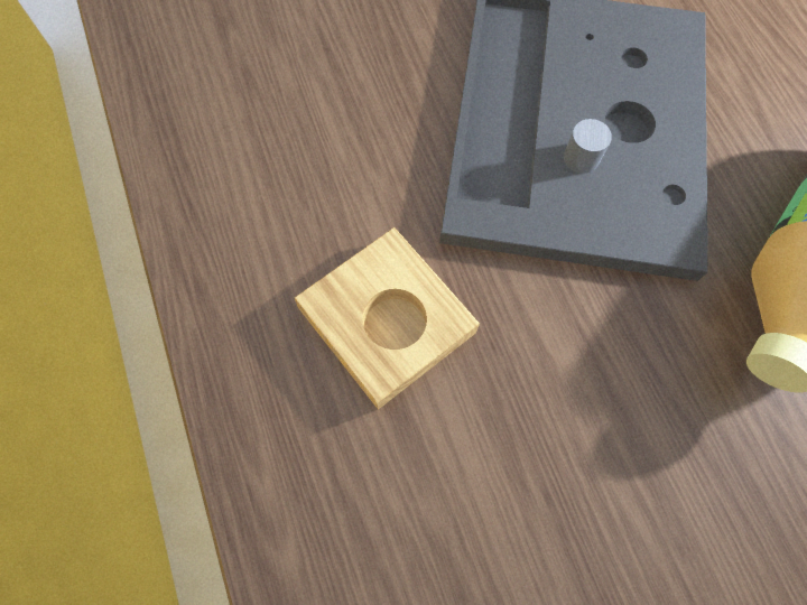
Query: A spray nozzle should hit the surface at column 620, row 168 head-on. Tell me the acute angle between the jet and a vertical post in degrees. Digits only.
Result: 0
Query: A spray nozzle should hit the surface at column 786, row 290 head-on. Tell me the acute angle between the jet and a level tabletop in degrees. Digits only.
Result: 28
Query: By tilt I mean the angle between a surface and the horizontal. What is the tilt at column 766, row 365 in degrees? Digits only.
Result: 90
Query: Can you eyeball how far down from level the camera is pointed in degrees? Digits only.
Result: 69
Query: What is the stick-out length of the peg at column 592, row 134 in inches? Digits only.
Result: 1
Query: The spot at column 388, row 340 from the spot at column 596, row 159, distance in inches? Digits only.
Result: 6
